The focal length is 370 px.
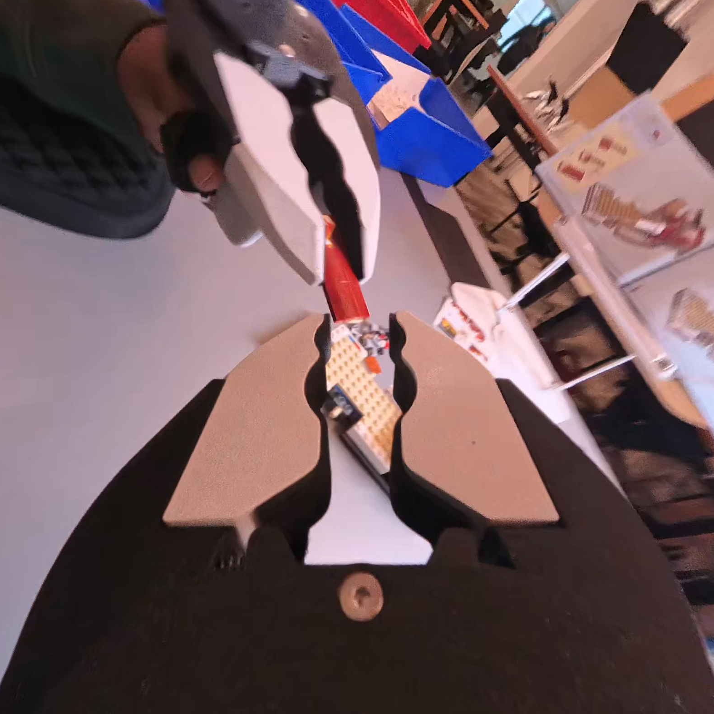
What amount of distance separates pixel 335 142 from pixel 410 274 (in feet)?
1.045

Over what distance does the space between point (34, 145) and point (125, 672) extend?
0.937 ft

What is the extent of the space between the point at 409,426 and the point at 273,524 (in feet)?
0.109

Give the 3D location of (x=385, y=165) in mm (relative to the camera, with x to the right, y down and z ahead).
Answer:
(49, -314, 578)

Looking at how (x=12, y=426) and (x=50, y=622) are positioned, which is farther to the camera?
(x=12, y=426)

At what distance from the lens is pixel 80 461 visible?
0.179 m

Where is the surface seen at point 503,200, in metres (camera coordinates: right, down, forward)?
(1.828, -1.949, 4.377)

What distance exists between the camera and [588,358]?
3.238 m

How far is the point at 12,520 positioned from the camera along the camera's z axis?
6.20 inches

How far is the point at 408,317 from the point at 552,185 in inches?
17.10

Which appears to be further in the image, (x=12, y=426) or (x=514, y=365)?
(x=514, y=365)

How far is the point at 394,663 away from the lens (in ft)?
0.149

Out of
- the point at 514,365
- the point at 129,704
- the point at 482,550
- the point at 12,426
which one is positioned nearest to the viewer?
the point at 129,704

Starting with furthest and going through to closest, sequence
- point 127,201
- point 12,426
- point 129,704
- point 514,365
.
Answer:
1. point 514,365
2. point 127,201
3. point 12,426
4. point 129,704

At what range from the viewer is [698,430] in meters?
1.307

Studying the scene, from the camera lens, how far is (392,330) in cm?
12.0

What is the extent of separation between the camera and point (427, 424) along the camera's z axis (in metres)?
0.082

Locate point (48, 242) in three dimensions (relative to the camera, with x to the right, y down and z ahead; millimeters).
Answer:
(-179, -68, 214)

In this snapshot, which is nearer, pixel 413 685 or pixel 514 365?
pixel 413 685

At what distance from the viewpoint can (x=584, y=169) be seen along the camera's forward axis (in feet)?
1.368

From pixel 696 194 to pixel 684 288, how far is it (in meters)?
0.105

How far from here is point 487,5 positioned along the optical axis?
102.53 inches

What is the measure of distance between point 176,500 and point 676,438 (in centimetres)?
187.4
